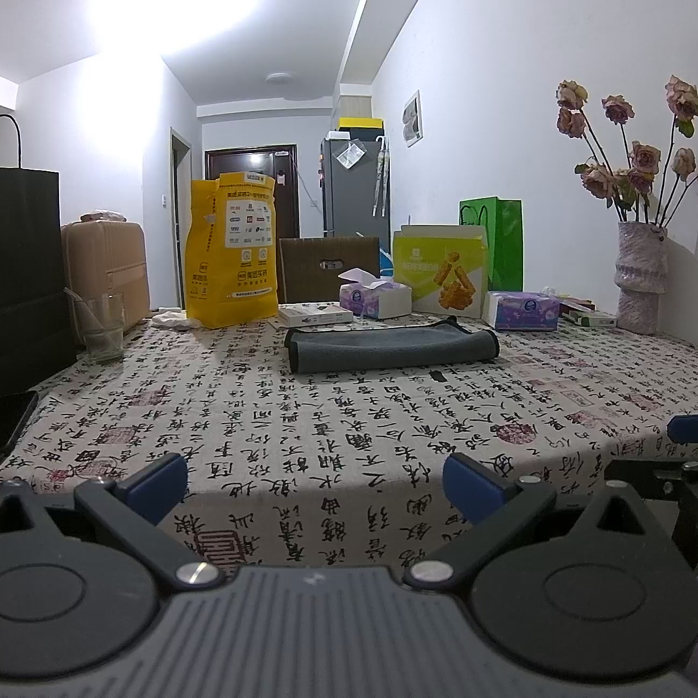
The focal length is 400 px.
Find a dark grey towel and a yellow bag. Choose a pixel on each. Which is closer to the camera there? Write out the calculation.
Dark grey towel: at (442, 342), depth ≈ 53.0 cm
Yellow bag: at (230, 255), depth ≈ 75.2 cm
Depths: 53.0 < 75.2
Answer: dark grey towel
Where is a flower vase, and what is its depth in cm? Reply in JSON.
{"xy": [641, 260], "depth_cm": 61.5}
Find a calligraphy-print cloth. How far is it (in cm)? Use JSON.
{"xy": [307, 469], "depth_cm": 30.0}
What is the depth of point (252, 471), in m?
0.299
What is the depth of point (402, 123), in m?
2.607
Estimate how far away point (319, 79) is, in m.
3.575
